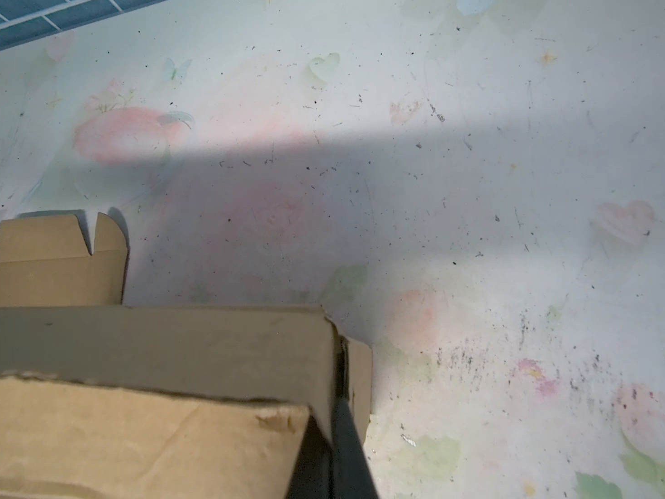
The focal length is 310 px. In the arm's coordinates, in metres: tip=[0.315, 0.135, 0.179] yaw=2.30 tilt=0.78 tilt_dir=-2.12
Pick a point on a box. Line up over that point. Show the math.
Box: at (34, 429)
Going straight down, the gripper lands at: (380, 361)
Error right in the image ≈ -0.115 m
Error up in the image ≈ -0.010 m
Image right, in the arm's axes = (cos(yaw), sin(yaw)) = (cos(2.30), sin(2.30)) = (-0.666, 0.746)
Image up, in the arm's axes = (-sin(yaw), cos(yaw)) = (-0.746, -0.666)
Move = error right * image right + error up * image up = -0.115 * (-0.666, 0.746) + (-0.010) * (-0.746, -0.666) = (0.084, -0.079) m
Target = tip + move = (0.315, 0.135) + (0.084, -0.079) = (0.399, 0.056) m
Distance to move = sqrt(0.084^2 + (-0.079)^2) = 0.115 m
Lined up already (within 0.02 m)? 0.115 >= 0.02, so no
